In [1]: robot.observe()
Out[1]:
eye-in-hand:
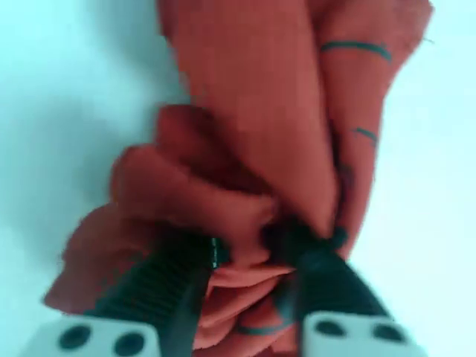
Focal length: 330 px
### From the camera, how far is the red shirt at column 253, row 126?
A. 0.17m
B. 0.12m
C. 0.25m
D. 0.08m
B

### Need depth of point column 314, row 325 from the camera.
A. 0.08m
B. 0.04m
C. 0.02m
A

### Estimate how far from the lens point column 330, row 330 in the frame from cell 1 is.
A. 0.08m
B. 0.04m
A

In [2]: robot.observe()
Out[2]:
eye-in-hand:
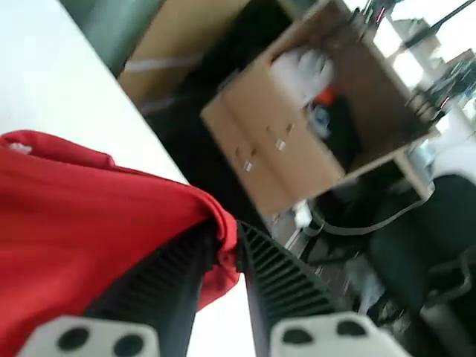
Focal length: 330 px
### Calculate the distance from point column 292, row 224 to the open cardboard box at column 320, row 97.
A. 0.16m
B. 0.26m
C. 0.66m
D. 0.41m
C

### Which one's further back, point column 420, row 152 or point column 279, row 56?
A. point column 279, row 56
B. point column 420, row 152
B

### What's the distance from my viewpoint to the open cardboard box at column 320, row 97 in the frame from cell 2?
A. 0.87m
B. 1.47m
B

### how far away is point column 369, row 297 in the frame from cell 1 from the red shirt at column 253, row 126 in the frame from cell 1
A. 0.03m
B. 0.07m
B

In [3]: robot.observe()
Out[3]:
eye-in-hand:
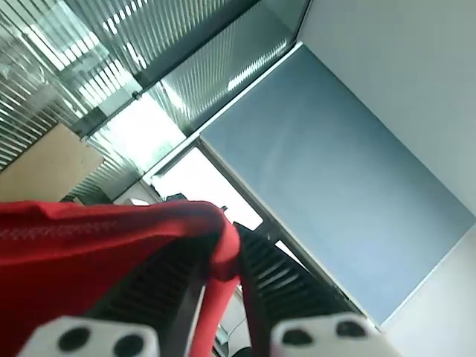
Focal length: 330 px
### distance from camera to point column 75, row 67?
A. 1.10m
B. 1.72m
A

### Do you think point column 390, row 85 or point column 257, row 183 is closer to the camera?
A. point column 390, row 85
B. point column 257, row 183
A

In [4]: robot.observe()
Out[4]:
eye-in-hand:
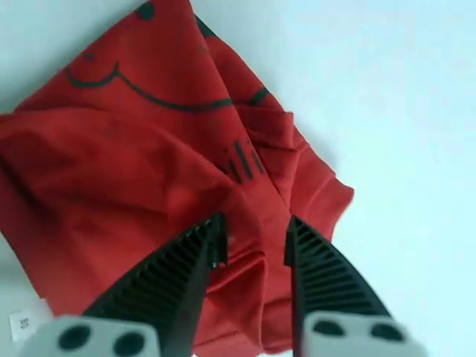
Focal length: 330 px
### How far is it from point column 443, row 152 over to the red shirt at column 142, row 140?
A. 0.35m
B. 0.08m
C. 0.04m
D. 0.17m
D

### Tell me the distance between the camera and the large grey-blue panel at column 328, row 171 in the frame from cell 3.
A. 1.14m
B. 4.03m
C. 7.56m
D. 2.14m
D

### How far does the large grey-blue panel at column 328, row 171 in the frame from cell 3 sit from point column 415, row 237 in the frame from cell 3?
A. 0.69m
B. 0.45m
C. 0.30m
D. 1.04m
A

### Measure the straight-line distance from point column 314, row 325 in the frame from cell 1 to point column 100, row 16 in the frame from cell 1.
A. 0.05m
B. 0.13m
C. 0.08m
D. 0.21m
B

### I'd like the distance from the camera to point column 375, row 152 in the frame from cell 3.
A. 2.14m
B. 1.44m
A

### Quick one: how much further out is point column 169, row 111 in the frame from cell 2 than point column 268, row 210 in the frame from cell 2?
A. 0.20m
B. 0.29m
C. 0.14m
B

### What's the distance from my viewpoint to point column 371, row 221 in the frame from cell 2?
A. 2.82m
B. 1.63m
B

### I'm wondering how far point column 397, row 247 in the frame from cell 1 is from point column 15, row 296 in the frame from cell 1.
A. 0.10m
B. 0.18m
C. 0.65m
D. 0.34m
B

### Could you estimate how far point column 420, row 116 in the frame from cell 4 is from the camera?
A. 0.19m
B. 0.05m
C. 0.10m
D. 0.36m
A

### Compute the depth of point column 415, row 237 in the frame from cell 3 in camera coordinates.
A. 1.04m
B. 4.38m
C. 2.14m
C

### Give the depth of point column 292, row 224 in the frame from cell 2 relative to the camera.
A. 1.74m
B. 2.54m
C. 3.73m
A

